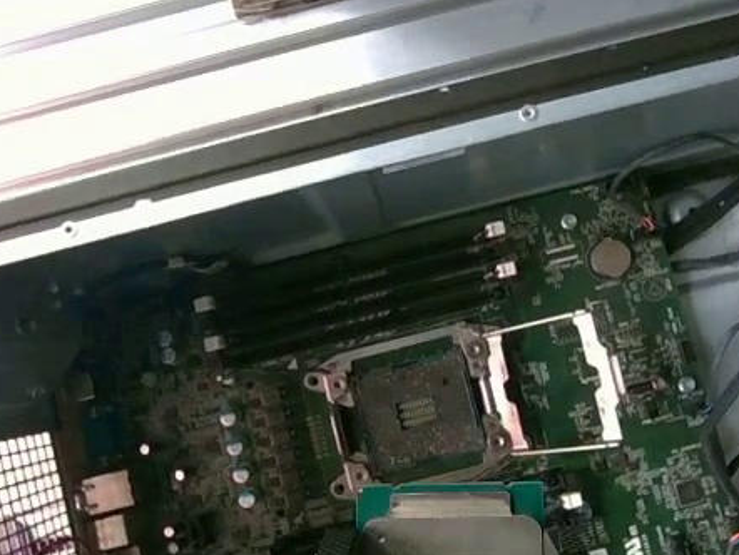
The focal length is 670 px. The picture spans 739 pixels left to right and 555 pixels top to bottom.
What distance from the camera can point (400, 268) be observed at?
33.9cm

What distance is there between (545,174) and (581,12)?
0.412 ft

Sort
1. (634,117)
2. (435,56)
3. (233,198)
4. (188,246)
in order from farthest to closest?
1. (435,56)
2. (188,246)
3. (634,117)
4. (233,198)

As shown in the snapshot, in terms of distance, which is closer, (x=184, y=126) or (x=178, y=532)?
(x=178, y=532)

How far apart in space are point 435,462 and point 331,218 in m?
0.131

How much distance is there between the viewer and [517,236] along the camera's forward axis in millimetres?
337

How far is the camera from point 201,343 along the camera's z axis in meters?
0.344

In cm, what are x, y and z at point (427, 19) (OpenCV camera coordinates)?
(3.3, -14.5, 37.7)

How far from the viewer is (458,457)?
32.3 centimetres

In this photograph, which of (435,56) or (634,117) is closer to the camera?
(634,117)

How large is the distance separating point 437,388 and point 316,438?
66 millimetres

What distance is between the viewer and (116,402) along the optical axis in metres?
0.345

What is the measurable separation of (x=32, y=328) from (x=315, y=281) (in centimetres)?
13.0

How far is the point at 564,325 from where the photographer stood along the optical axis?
330 mm

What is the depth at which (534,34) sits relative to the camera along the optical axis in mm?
369

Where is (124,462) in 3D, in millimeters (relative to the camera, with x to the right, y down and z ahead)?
(-119, 91, 328)

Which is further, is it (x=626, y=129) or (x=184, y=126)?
(x=184, y=126)

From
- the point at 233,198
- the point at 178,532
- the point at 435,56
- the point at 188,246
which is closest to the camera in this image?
the point at 233,198

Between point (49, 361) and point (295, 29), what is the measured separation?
222mm

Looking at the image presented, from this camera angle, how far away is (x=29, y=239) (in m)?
0.199

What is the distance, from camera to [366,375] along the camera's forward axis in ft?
1.093

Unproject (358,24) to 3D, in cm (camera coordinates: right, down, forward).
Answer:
(-0.6, -14.3, 38.1)

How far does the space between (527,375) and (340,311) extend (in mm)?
100
